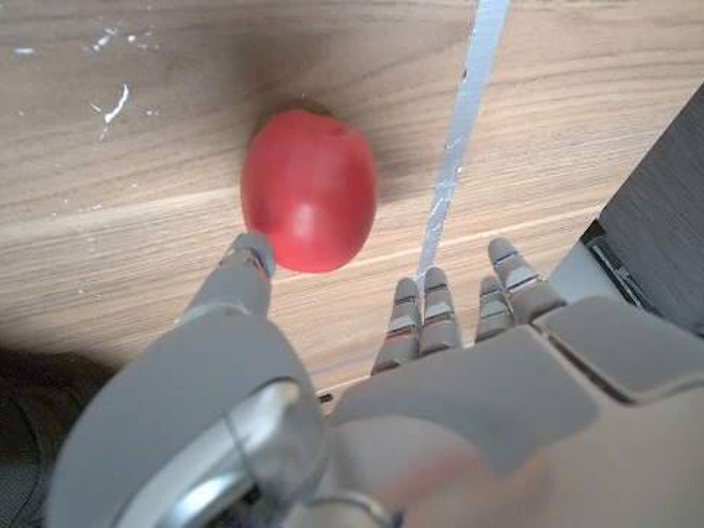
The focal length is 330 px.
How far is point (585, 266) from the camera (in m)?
1.816
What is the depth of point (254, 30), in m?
0.149
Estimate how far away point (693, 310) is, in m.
1.384
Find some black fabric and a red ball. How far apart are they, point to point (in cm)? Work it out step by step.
Black fabric: pixel (6, 396), depth ~ 22.5 cm
Red ball: pixel (310, 182), depth ~ 14.6 cm
Offset across the image ~ 25.5 cm
Depth offset = 22.5 - 14.6 = 7.9 cm
Total distance = sqrt(offset across the image**2 + depth offset**2) = sqrt(25.5**2 + 7.9**2) = 26.7 cm
